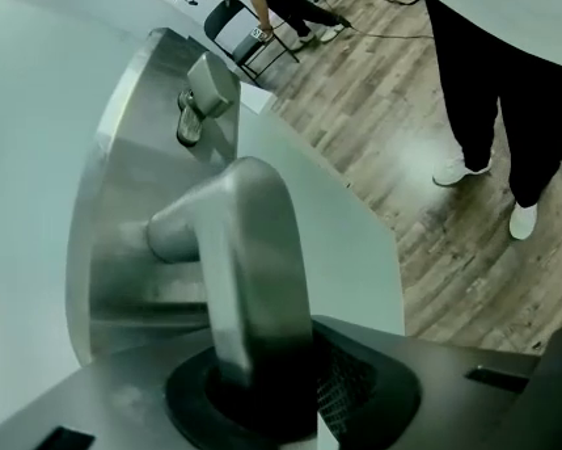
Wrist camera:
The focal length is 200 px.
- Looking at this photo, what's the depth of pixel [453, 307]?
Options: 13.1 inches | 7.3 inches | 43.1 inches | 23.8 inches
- 23.8 inches
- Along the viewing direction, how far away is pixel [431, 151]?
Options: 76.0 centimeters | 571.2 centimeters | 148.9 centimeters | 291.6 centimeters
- 76.0 centimeters
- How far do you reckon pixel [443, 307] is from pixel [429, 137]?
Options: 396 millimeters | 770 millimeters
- 770 millimeters
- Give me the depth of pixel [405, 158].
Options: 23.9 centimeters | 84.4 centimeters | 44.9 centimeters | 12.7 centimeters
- 84.4 centimeters
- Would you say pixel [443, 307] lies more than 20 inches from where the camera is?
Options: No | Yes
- Yes
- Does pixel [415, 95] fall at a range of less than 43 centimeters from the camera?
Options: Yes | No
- No
